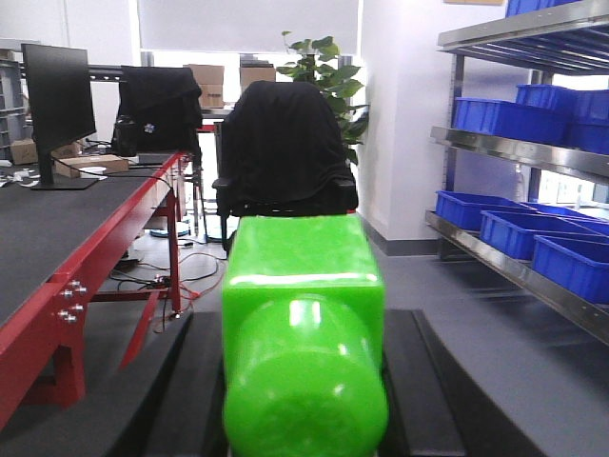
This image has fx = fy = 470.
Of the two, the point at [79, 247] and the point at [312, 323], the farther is the point at [79, 247].
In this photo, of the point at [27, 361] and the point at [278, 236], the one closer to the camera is the point at [278, 236].
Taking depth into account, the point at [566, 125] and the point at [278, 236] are 274 cm apart.
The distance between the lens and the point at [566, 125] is 242 cm.
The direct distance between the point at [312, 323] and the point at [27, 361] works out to 78 cm.
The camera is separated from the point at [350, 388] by 8 cm.
